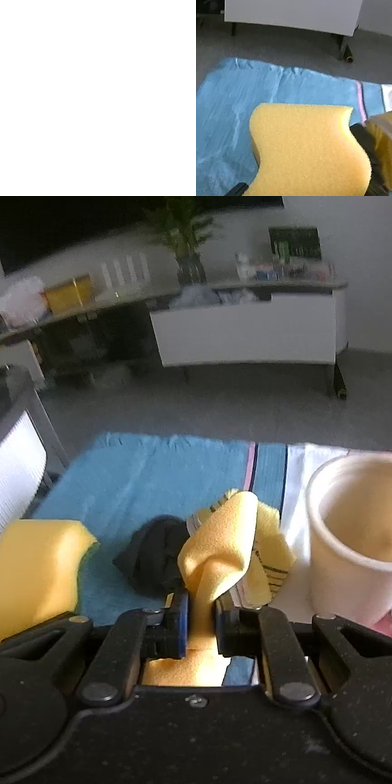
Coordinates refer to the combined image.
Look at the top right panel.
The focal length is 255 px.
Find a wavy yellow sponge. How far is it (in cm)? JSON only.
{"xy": [307, 156], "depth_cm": 12.1}
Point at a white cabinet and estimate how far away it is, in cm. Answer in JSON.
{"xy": [294, 5], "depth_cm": 87.9}
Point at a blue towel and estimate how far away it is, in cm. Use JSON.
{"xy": [225, 122], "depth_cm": 26.8}
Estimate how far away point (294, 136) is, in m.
0.128
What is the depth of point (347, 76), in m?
1.060
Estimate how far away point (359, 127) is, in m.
0.238
